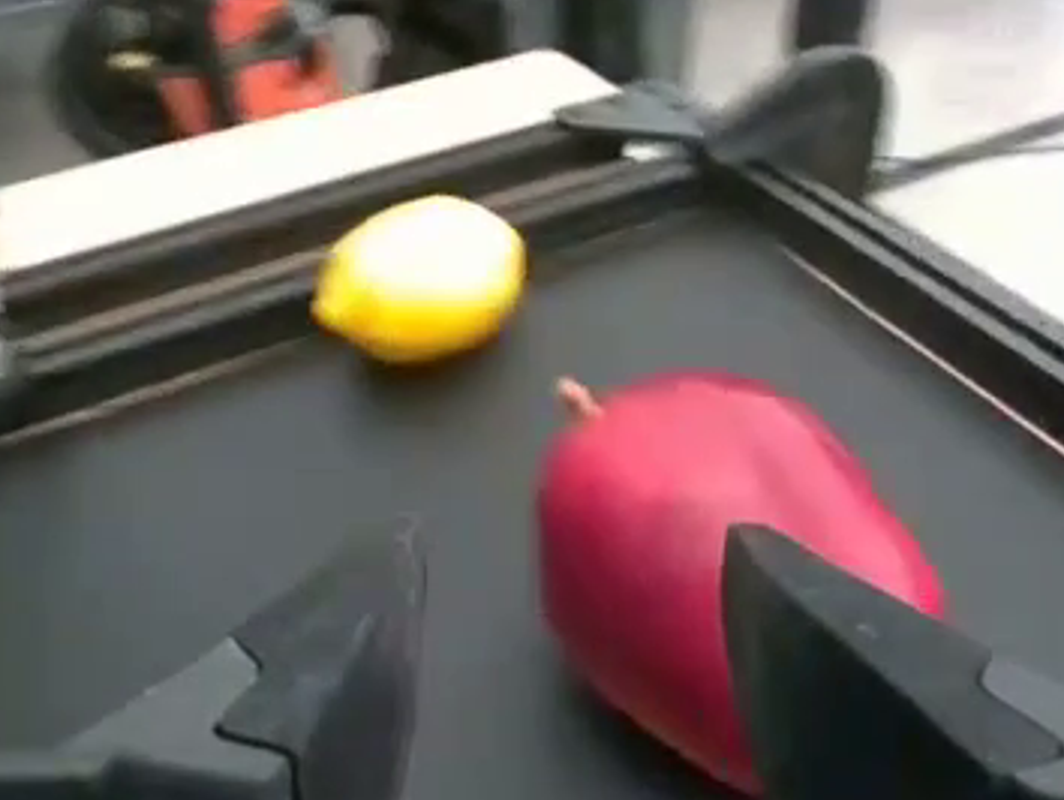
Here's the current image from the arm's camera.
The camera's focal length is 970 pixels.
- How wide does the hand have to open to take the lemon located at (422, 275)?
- 5.8 cm
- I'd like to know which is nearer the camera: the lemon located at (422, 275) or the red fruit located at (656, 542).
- the red fruit
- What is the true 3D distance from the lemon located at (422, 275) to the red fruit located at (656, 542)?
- 14.7 cm
